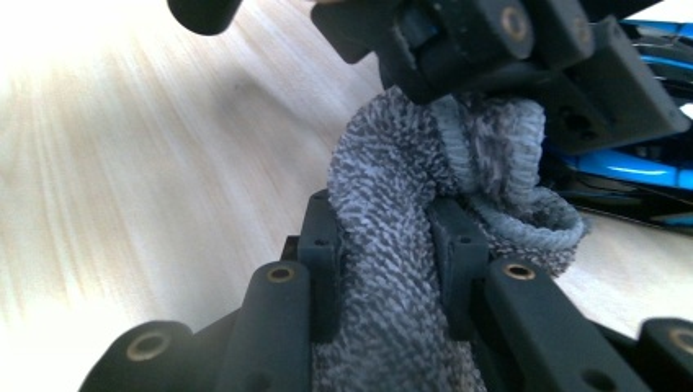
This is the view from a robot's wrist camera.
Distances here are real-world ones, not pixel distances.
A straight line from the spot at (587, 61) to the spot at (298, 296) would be 7.1 cm long.
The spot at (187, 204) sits 13.9 cm from the camera.
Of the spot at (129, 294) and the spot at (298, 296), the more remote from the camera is the spot at (129, 294).
